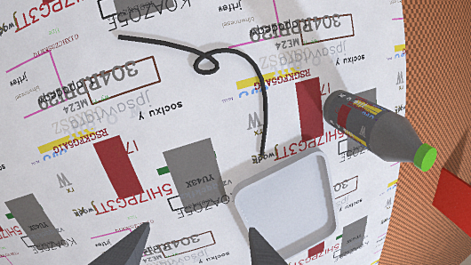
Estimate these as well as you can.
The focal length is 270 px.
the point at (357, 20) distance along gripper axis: 25.0 centimeters
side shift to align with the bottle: right: 20.8 centimeters
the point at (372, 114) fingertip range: 26.8 centimeters
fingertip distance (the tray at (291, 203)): 33.2 centimeters
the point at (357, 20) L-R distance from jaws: right: 23.3 centimeters
